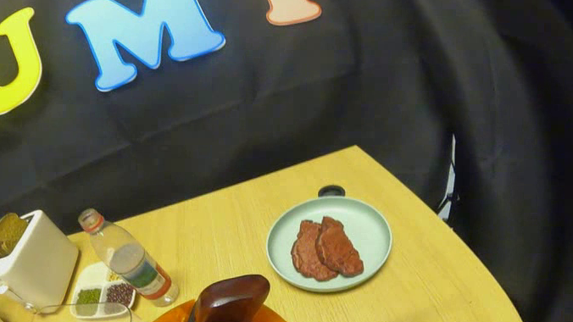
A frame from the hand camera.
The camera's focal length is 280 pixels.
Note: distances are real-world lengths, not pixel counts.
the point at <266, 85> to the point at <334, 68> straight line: 0.198 metres
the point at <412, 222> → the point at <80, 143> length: 0.794 metres
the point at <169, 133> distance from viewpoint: 0.644 metres
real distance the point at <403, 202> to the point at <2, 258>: 0.784 metres
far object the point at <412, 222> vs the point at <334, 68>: the point at <334, 68>
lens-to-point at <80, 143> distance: 0.570 metres
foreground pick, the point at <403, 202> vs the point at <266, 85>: the point at <403, 202>
